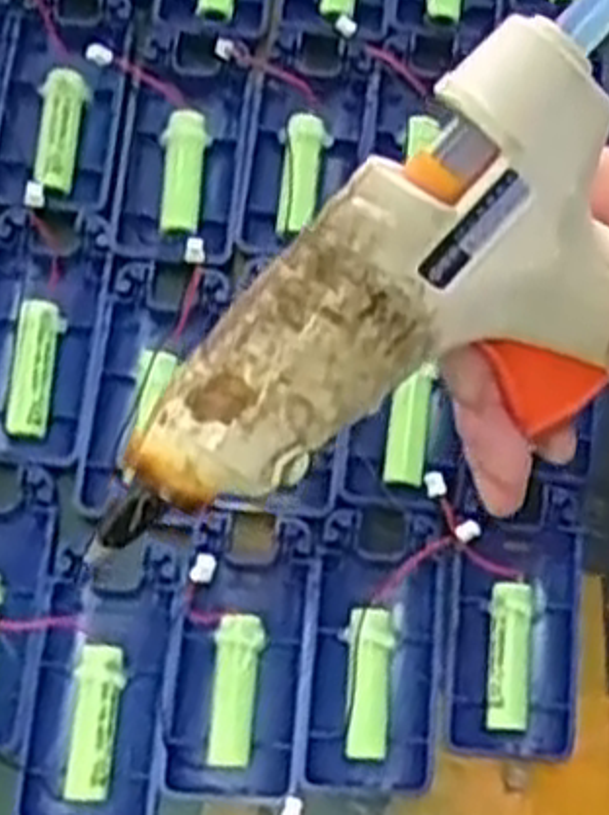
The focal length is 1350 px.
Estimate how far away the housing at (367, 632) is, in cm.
44.7
